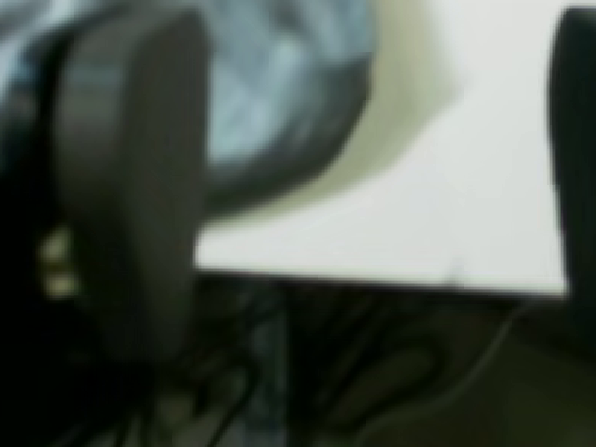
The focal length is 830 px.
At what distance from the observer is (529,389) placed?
0.981 m

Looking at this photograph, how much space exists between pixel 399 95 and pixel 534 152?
34mm

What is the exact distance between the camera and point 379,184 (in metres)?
0.198

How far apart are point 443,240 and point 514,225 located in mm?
17

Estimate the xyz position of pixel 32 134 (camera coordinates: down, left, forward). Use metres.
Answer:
(-0.009, 0.026, 0.085)

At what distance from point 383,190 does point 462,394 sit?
0.851 m

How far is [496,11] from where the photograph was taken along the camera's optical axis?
185mm

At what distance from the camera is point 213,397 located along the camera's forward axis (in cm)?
107.8

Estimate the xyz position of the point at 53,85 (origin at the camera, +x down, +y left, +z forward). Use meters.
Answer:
(-0.014, 0.025, 0.086)

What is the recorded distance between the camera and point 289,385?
1039 millimetres

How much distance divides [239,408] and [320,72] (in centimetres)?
92.8

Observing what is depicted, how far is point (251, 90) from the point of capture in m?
0.195

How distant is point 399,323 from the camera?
1010 millimetres

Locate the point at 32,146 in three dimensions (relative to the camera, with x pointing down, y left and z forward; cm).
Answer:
(-0.8, 2.6, 8.5)

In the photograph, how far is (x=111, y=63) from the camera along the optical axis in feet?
0.278

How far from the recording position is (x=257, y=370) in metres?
1.052
